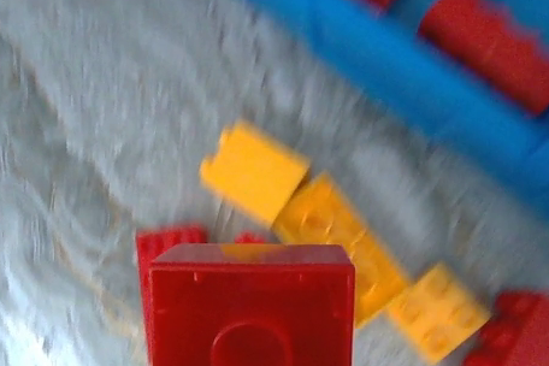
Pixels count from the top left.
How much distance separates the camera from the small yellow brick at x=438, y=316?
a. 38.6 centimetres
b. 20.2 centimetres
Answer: b.
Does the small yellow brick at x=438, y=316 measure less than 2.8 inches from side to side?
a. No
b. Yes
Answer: b.
